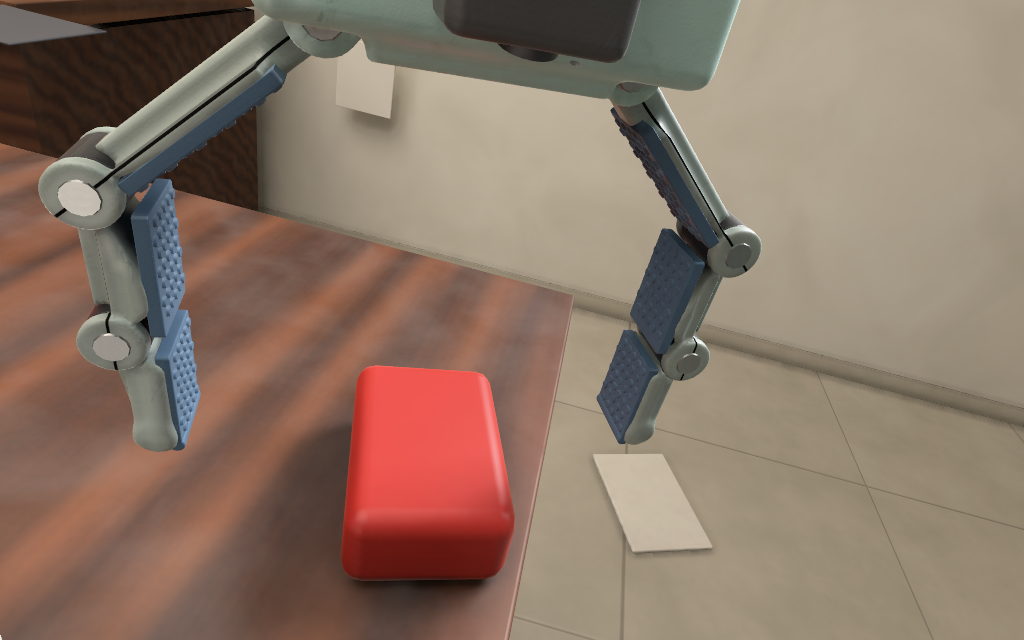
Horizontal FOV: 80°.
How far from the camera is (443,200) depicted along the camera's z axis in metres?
1.87

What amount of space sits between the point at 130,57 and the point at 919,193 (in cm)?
188.3

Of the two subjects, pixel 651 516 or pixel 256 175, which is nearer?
pixel 651 516

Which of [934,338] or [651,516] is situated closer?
[651,516]

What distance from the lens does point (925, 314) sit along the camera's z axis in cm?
178.3

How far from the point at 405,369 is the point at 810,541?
132.8cm

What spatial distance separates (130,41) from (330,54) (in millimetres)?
1383

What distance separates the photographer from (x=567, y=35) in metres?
0.10

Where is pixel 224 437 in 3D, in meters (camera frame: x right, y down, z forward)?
(-0.123, 0.050, 0.263)

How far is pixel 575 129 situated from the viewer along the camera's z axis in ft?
5.57

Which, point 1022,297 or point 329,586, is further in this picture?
point 1022,297

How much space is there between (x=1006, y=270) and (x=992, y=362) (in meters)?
0.30

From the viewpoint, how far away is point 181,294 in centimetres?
17.2

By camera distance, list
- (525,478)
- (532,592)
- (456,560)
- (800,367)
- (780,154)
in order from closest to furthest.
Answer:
(456,560)
(525,478)
(532,592)
(780,154)
(800,367)

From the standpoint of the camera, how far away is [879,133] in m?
1.57

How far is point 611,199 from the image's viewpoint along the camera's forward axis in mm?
1778

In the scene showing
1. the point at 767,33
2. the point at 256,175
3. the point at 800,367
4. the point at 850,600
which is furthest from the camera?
the point at 800,367

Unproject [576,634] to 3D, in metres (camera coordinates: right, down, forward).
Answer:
(0.108, 0.526, 1.031)

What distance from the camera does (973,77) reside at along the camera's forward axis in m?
1.48

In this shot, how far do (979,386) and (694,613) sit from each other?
136.1 cm

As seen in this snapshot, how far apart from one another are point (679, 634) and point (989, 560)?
32.83 inches

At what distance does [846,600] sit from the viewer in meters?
1.20

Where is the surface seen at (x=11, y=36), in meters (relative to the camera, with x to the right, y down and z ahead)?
(-0.539, -0.305, 0.664)
